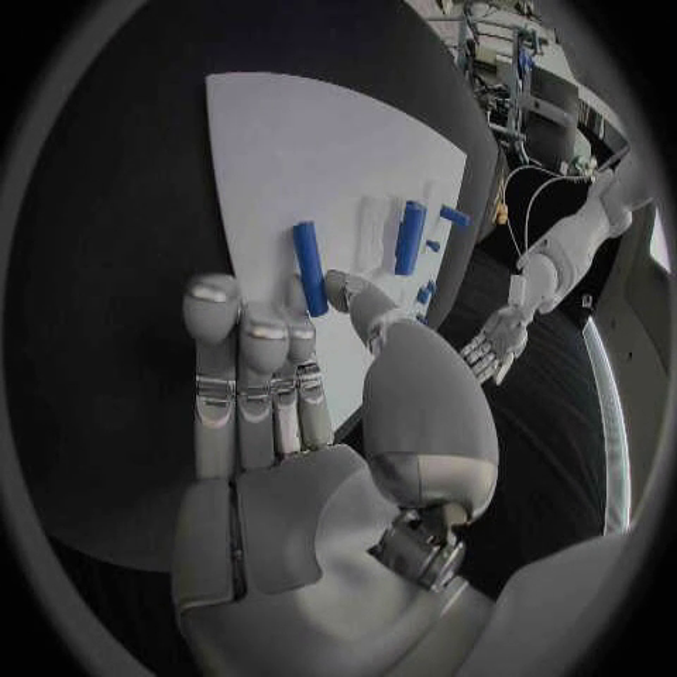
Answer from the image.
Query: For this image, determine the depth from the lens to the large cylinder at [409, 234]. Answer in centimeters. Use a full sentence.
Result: Relative to the camera, the large cylinder at [409, 234] sits at a depth of 17.2 centimeters.
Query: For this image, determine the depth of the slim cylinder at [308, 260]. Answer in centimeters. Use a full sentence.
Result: Relative to the camera, the slim cylinder at [308, 260] sits at a depth of 12.4 centimeters.
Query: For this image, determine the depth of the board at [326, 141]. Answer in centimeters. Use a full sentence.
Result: Relative to the camera, the board at [326, 141] sits at a depth of 10.4 centimeters.
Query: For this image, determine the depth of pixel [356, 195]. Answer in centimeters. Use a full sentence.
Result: Relative to the camera, pixel [356, 195] sits at a depth of 14.4 centimeters.
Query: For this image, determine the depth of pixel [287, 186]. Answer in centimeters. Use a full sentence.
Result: Relative to the camera, pixel [287, 186] sits at a depth of 10.5 centimeters.
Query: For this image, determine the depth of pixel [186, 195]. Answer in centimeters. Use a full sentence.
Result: Relative to the camera, pixel [186, 195] sits at a depth of 7.0 centimeters.
